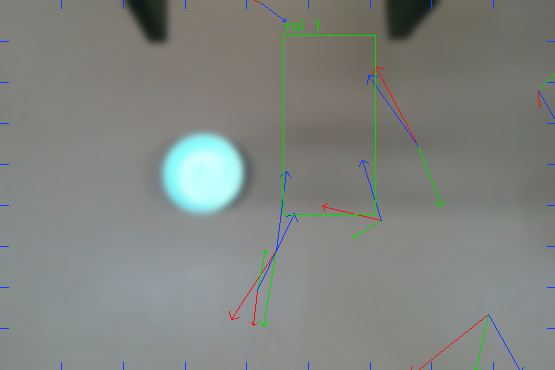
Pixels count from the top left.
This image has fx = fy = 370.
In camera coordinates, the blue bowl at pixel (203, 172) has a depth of 590 millimeters.
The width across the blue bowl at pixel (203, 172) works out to 122 millimeters.
